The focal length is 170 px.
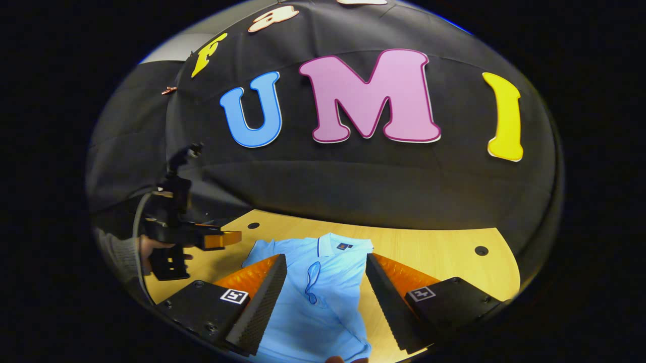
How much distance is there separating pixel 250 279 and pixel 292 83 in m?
0.51

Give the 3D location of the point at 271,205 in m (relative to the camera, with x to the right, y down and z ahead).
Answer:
(-0.216, 0.094, 0.650)

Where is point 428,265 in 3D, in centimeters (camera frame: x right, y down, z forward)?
(27.0, 23.5, 30.4)

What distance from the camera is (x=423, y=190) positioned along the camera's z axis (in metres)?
0.40

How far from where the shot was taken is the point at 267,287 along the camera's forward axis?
0.08 metres

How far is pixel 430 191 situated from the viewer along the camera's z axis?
1.297 feet

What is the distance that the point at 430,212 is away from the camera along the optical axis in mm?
431

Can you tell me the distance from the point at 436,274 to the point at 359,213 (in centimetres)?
34.3

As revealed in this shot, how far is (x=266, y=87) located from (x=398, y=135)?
1.425ft

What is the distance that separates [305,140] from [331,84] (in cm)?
19.9

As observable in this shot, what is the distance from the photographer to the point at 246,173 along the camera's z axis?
0.59 meters

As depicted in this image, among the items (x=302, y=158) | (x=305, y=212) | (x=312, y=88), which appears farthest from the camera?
(x=305, y=212)

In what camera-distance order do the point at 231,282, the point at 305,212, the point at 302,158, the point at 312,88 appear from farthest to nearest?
1. the point at 305,212
2. the point at 302,158
3. the point at 312,88
4. the point at 231,282

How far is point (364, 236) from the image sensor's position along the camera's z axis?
0.50 metres

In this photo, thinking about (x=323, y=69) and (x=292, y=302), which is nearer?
(x=292, y=302)

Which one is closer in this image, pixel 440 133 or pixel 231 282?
pixel 231 282

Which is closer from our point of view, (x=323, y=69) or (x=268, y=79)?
(x=323, y=69)

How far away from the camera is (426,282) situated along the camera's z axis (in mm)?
75

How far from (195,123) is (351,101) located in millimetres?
636

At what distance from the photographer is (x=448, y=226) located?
427 millimetres

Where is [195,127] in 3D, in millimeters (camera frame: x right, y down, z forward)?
(-555, -284, 492)

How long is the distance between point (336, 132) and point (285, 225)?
0.42m

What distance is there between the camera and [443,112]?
0.893ft
